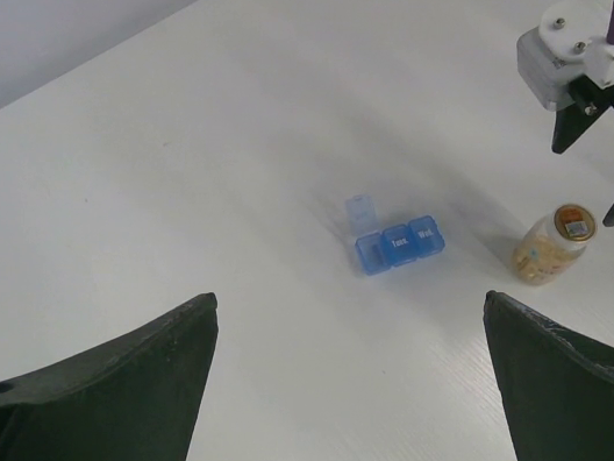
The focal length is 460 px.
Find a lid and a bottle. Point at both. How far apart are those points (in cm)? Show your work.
Lid: pixel (576, 225), depth ≈ 39.2 cm
Bottle: pixel (557, 239), depth ≈ 39.4 cm
Gap in the image plane ≈ 1.9 cm
Depth gap = 39.4 - 39.2 = 0.2 cm
Distance = √(gap in the image plane² + depth gap²) = √(1.9² + 0.2²) = 1.9 cm
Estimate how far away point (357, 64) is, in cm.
58.7
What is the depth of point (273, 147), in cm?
53.1
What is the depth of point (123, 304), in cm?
44.9
